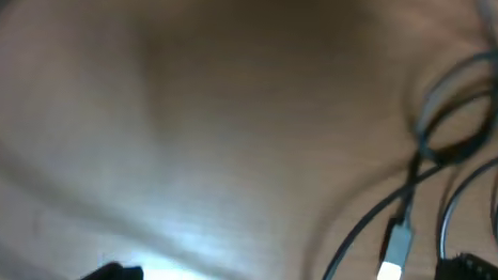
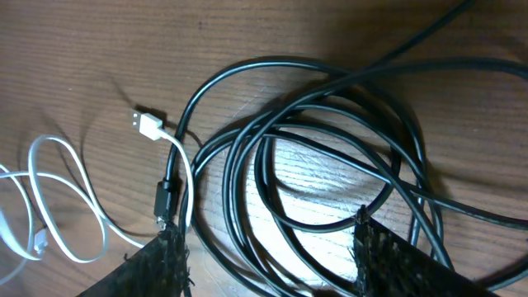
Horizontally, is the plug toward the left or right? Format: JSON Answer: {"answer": "left"}
